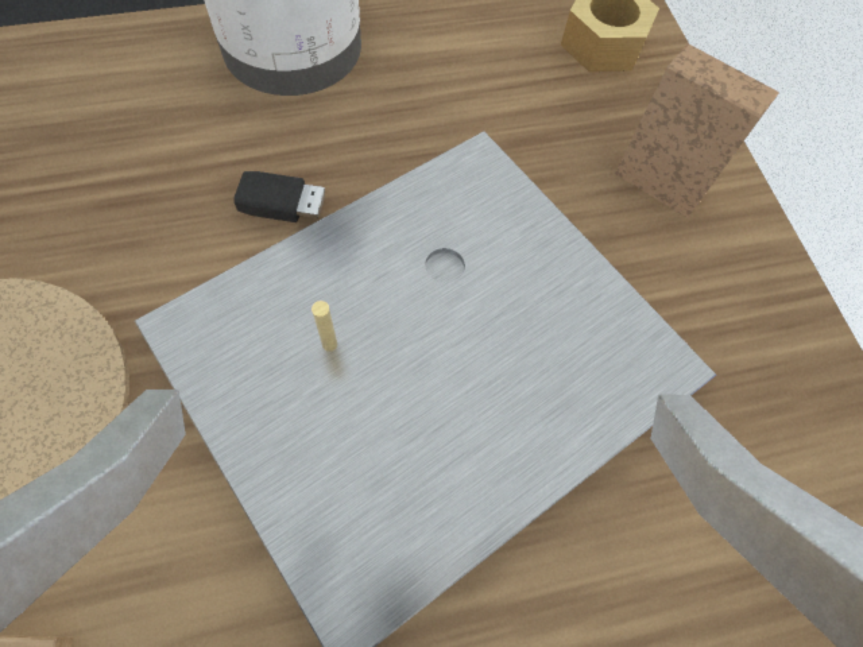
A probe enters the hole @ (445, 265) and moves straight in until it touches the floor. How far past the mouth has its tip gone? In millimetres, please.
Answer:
3
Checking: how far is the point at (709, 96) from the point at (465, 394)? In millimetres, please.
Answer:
139
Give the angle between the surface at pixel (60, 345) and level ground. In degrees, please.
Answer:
0
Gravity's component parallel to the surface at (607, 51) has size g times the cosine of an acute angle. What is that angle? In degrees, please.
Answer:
0
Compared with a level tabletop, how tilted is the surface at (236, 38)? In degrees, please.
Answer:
90
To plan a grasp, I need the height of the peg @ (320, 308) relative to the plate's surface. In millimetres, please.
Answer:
30
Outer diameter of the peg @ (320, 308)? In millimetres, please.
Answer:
6
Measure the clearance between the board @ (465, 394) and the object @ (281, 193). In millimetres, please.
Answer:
4
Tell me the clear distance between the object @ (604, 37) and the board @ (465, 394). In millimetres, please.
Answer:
74
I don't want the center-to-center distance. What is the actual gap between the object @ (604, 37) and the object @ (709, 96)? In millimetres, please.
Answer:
52
